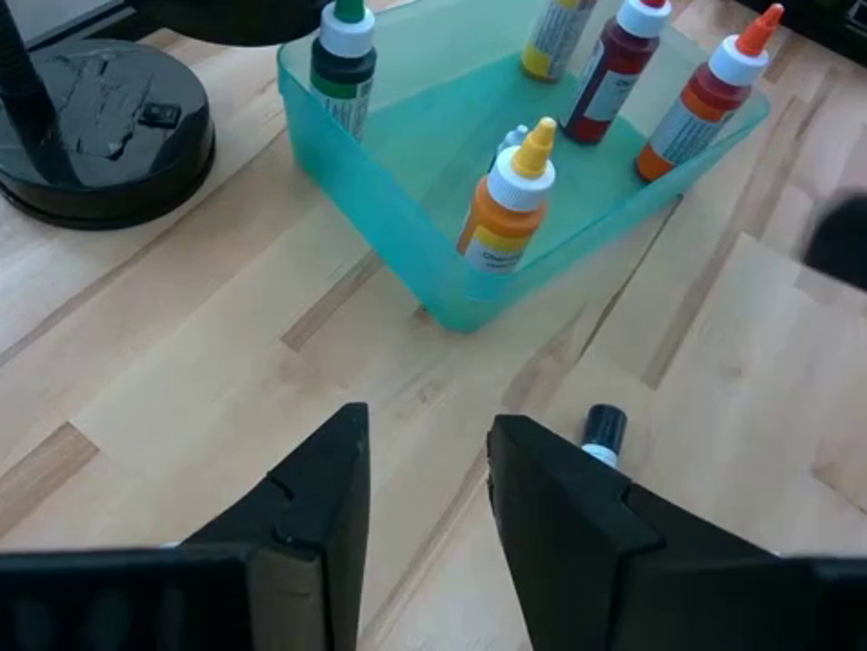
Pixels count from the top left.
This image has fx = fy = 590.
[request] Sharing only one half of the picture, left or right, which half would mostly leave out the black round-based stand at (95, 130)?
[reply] right
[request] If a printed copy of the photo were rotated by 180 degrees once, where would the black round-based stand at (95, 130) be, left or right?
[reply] right
